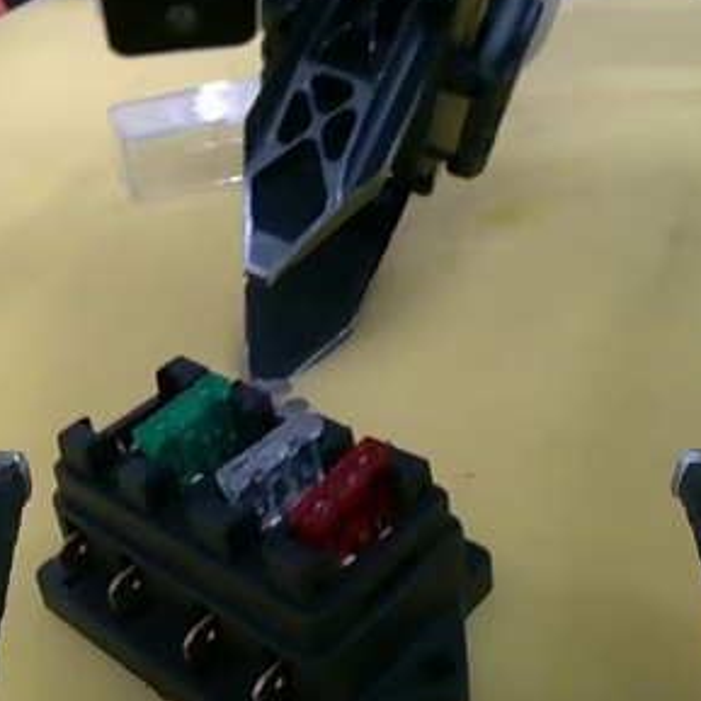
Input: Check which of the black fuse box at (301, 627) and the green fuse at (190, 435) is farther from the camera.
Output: The green fuse
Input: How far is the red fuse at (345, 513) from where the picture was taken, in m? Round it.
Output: 0.14 m
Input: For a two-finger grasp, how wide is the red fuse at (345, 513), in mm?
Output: 16 mm
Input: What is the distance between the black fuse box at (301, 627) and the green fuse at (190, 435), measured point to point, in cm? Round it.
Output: 4 cm
